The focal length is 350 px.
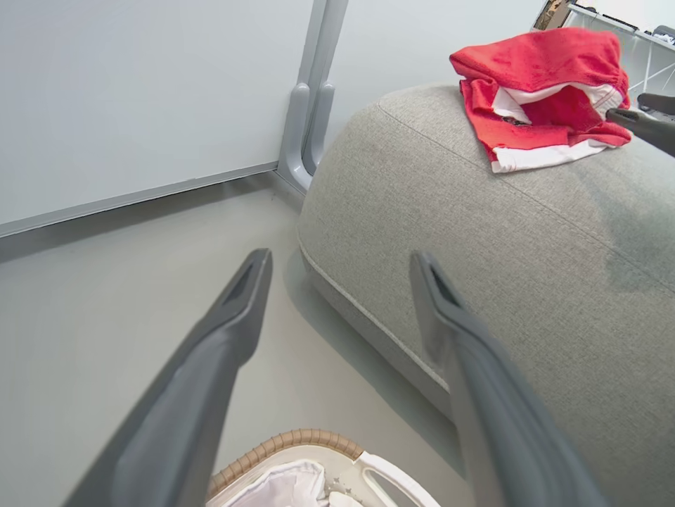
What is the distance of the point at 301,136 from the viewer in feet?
2.191

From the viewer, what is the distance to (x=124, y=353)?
413 millimetres

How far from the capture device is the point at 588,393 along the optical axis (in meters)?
0.286

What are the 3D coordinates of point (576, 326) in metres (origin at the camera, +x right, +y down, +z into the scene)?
(0.195, 0.059, 0.279)

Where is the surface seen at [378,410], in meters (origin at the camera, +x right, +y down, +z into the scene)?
(0.055, 0.208, 0.461)

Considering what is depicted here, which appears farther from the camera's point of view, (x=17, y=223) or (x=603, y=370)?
(x=17, y=223)

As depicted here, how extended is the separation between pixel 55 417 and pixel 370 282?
1.196ft

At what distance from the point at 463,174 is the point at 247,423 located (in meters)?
0.359

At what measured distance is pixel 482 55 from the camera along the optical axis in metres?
0.363

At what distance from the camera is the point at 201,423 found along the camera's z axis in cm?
6.2

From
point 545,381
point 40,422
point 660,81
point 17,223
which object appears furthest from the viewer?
point 660,81

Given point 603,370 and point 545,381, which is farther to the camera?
point 545,381

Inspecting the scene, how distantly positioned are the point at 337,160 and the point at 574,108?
0.236m

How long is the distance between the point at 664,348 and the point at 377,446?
12.22 inches

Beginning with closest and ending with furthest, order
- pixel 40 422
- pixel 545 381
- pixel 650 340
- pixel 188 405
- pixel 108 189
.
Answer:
pixel 188 405 → pixel 650 340 → pixel 545 381 → pixel 40 422 → pixel 108 189

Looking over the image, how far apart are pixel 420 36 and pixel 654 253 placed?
70.4cm

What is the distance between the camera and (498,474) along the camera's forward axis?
5.6 cm

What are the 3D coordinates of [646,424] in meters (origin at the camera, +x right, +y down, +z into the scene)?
(0.245, 0.136, 0.267)

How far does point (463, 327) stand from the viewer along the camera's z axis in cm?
7.8

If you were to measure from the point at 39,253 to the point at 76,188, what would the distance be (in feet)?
0.402

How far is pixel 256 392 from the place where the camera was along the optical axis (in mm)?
429

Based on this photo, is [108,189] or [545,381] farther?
[108,189]

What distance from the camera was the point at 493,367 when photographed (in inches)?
2.73
